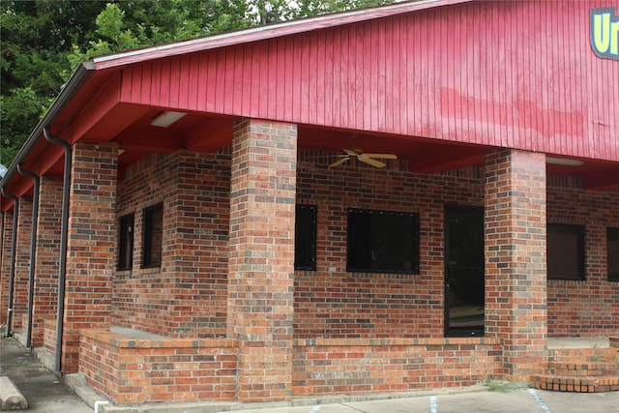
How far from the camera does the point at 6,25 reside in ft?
84.8

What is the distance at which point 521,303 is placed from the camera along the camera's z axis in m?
9.87

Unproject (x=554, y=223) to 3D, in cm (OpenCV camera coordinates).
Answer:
(475, 34, 1415)

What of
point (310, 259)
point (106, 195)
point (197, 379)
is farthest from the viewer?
point (310, 259)

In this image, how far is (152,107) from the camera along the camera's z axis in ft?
26.9

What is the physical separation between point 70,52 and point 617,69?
67.6 ft

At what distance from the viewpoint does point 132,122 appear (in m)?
9.02

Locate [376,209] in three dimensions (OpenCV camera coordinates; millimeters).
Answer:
(1144, 49, 12414)

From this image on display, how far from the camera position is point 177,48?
792cm

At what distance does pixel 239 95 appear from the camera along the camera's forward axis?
27.7 ft

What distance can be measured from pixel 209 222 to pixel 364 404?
4.17 m

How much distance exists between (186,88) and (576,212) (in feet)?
30.2

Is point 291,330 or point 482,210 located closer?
point 291,330

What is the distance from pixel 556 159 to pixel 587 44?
6.07 ft

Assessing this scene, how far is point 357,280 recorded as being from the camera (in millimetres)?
12086

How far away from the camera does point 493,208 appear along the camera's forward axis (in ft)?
33.9

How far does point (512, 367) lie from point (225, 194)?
495 cm

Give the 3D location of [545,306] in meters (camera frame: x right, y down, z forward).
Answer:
(3.26, 1.38, 10.09)

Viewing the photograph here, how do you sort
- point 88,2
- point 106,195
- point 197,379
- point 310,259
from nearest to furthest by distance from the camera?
point 197,379 → point 106,195 → point 310,259 → point 88,2

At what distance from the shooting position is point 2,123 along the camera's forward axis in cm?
2636

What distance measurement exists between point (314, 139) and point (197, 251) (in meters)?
2.49

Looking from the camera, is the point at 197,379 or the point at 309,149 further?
the point at 309,149

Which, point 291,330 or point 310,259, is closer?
point 291,330
